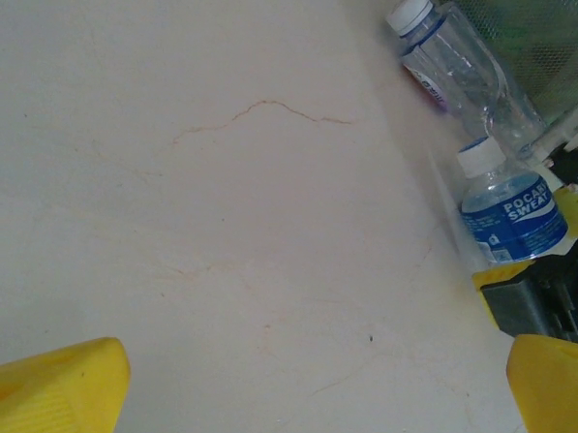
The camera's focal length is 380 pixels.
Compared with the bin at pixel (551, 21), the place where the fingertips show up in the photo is lower.
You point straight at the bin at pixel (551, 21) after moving 0.18 meters to the right and 0.08 meters up.
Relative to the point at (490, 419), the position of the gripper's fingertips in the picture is higher.
